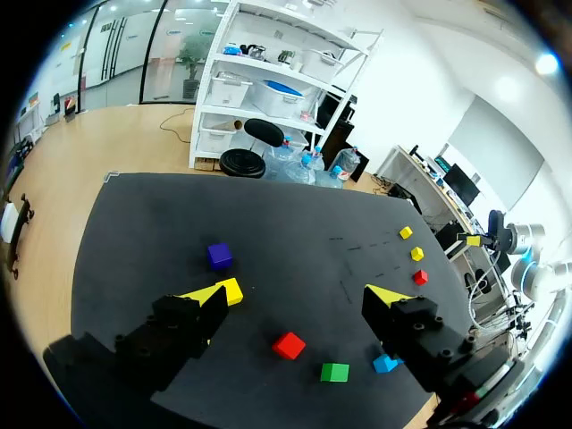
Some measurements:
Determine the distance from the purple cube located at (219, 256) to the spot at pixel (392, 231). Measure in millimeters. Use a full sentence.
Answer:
The vector from the purple cube located at (219, 256) to the spot at pixel (392, 231) has a length of 532 millimeters.
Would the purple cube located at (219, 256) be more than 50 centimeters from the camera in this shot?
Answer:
no
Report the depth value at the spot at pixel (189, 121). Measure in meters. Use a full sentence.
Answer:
The depth of the spot at pixel (189, 121) is 1.902 meters.
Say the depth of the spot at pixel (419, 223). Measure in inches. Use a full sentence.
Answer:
Along the camera's viewing axis, the spot at pixel (419, 223) is 28.2 inches out.
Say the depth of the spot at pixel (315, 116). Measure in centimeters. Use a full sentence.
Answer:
The spot at pixel (315, 116) is at a depth of 173.4 centimeters.
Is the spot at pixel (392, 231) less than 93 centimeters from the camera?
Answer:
yes
